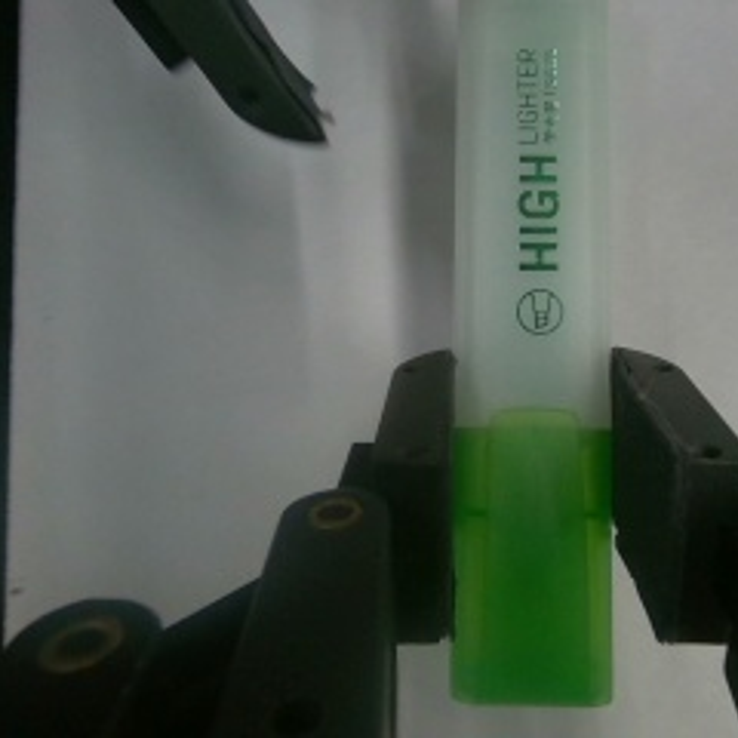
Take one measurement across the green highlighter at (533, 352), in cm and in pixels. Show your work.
Real span: about 2.0 cm
Edges: (456, 352), (607, 352)
Apparent span = 607 - 456 = 151 px
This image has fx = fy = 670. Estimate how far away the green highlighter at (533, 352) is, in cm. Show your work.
Depth = focal length * real span / apparent span = 670 * 2.0 / 151 = 8.9 cm
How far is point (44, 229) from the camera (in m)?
0.14
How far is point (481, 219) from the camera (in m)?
0.09
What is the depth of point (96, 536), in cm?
13.2
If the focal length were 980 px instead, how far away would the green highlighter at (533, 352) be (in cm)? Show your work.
Depth = focal length * real span / apparent span = 980 * 2.0 / 151 = 13.0 cm
